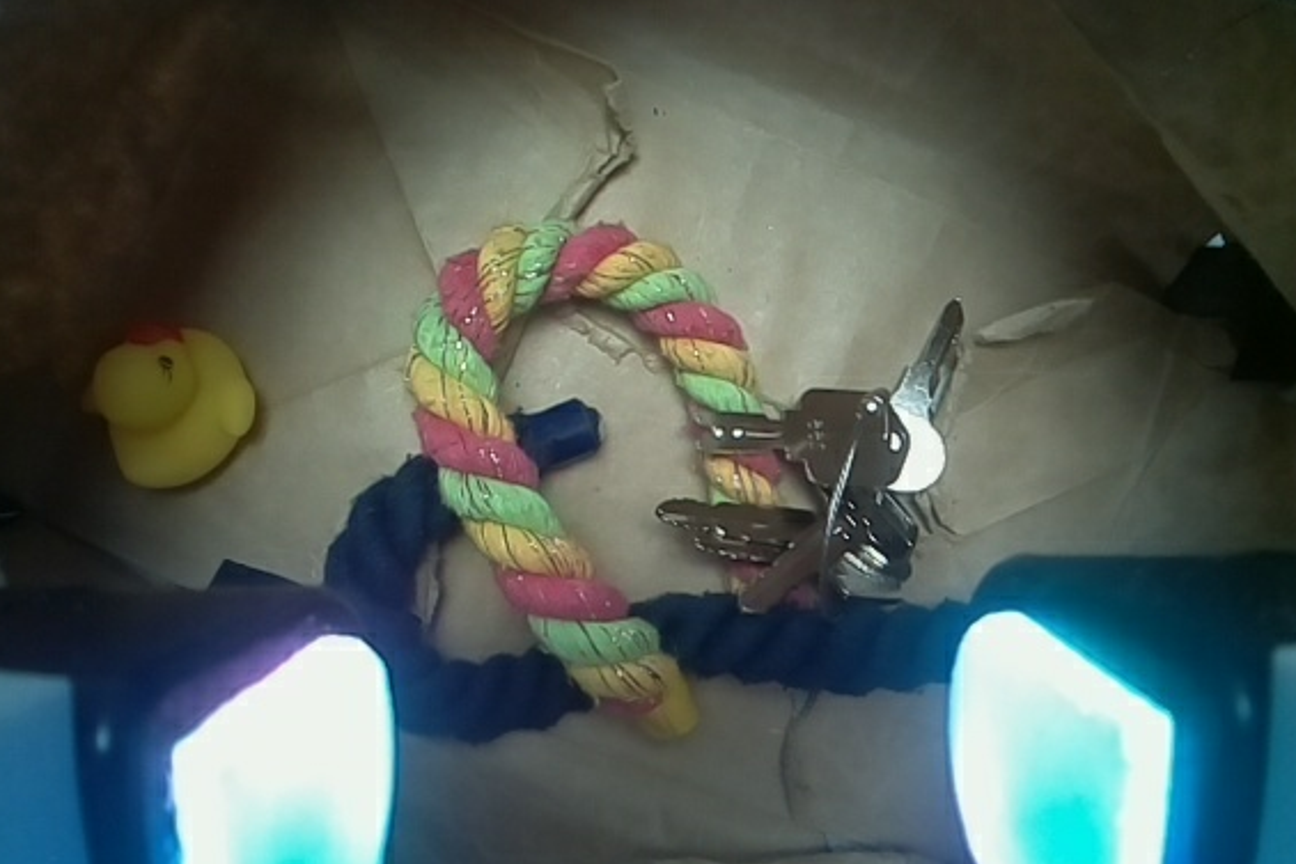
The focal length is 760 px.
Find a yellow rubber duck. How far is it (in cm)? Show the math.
Location: (173, 393)
Edges: (133, 330), (210, 470)
Size in the image = √((210 - 133)² + (470 - 330)²) = 160 px
Actual size ≈ 3.3 cm
Distance from the camera = focal length · actual size / size in the image = 760 · 3.3 / 160 = 15.7 cm
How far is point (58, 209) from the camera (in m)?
0.15
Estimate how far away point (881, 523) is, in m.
0.17
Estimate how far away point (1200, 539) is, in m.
0.17
